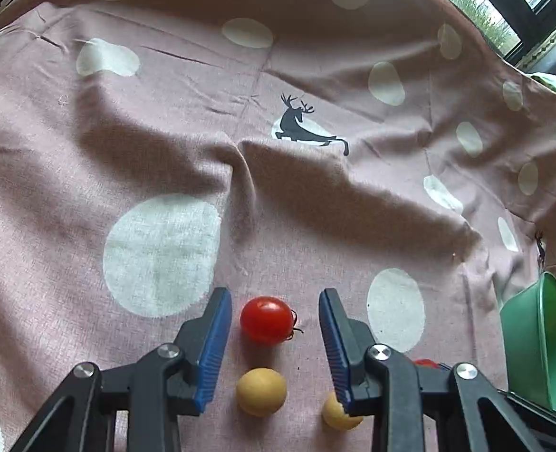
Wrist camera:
Operator: From the camera's point of view, how much farther is point (x=355, y=108) than point (x=31, y=250)?
[1] 39.2 cm
[2] 20.2 cm
Robot: 2
Operator: Estimate the distance from the camera to point (x=78, y=96).
[1] 9.6 cm
[2] 16.8 cm
Robot: 2
Operator: From where this photo was taken, how far away is point (x=167, y=194)?
[1] 35.2 cm
[2] 15.7 cm
[3] 10.5 cm
[4] 23.5 cm
Robot: 2
Operator: distance between point (x=371, y=109) and point (x=167, y=194)?
[1] 27.7 cm
[2] 17.6 cm
Robot: 1
Operator: How far does the camera sit from point (x=371, y=109)?
[1] 32.8 cm
[2] 67.3 cm
Robot: 1
